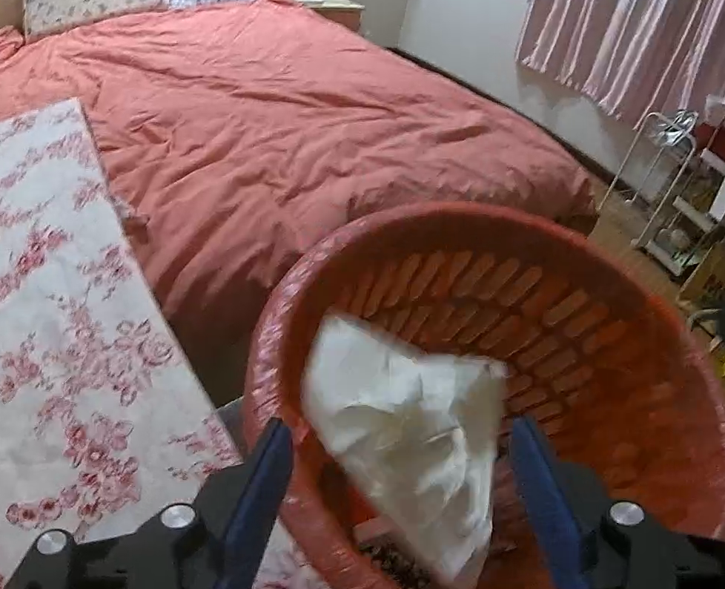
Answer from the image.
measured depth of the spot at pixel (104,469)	0.128 m
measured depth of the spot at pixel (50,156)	0.251 m
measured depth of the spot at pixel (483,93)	2.446 m
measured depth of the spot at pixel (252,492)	0.082 m
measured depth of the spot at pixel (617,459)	0.268 m
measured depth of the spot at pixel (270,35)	1.347 m
